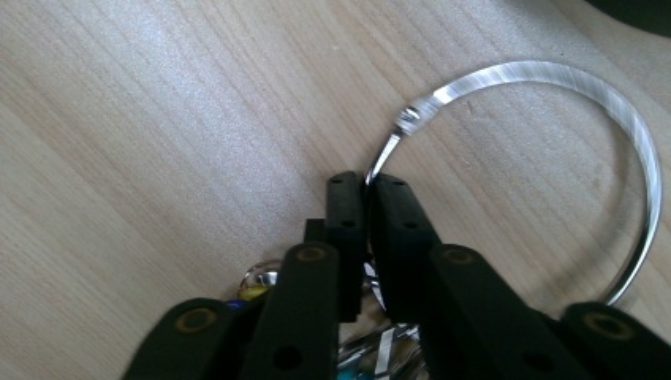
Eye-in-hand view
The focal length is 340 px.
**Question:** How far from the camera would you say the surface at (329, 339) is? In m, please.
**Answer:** 0.050 meters.

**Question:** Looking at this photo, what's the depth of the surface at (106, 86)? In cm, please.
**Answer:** 9.5 centimeters.

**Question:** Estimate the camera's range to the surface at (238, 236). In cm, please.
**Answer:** 10.9 centimeters.

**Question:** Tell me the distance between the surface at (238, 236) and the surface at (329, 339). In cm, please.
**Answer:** 6.7 centimeters.

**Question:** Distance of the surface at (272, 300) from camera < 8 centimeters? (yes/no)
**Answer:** Yes.

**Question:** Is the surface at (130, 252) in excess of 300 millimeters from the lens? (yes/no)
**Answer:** No.

